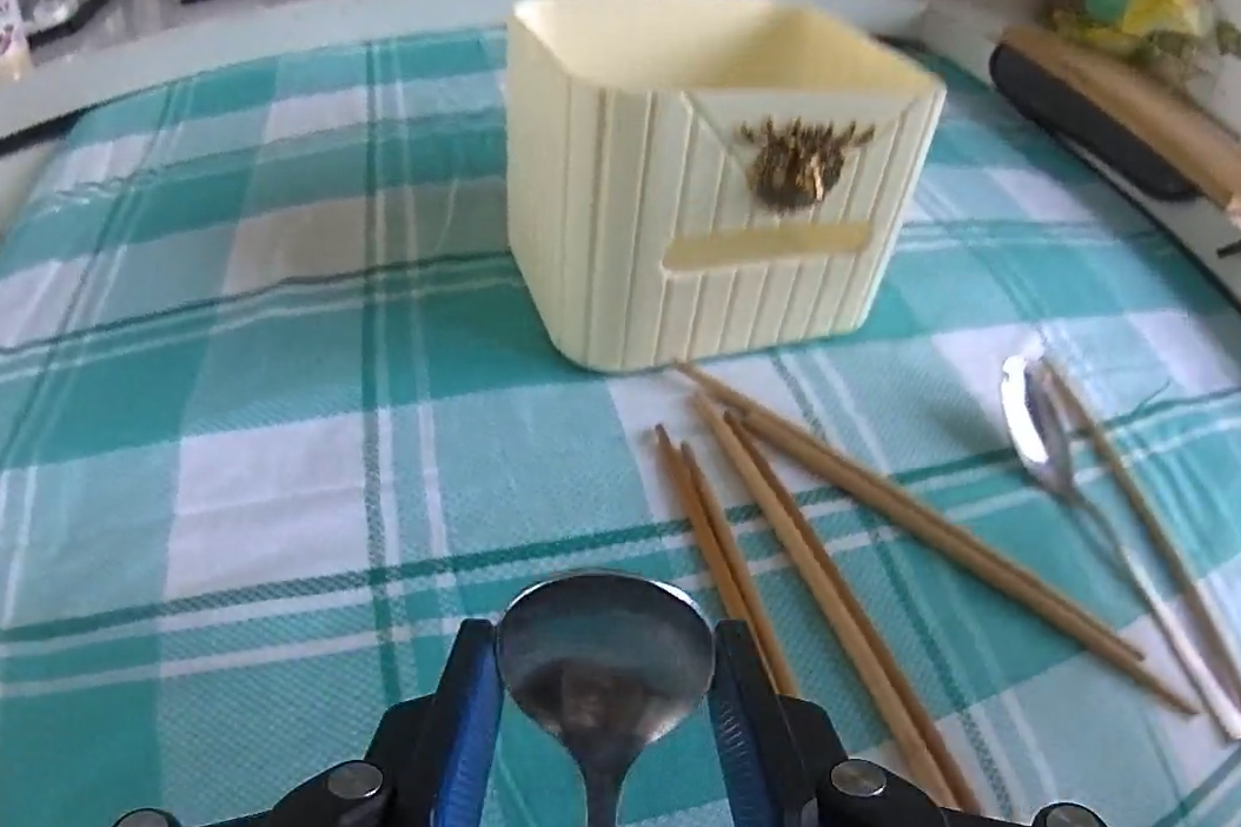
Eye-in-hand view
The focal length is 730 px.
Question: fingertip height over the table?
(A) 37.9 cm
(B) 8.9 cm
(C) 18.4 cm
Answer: B

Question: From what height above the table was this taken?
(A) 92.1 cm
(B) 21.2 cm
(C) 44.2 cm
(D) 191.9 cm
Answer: B

